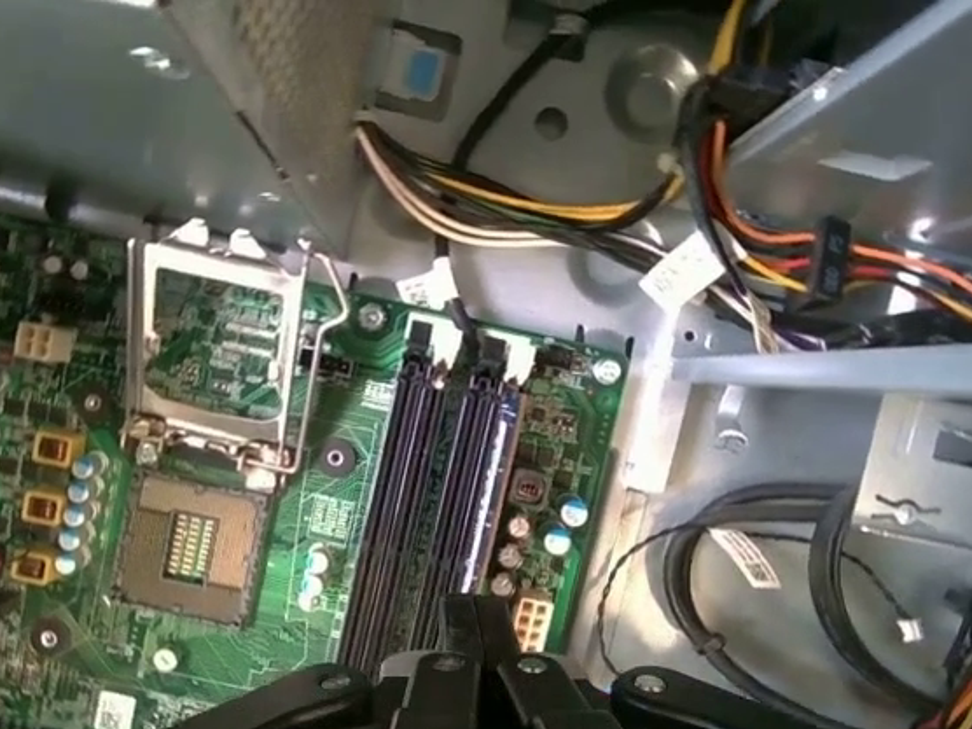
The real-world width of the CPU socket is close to 4.1cm.
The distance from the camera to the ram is 20.1cm.
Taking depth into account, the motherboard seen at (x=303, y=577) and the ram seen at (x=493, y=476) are 6.5cm apart.
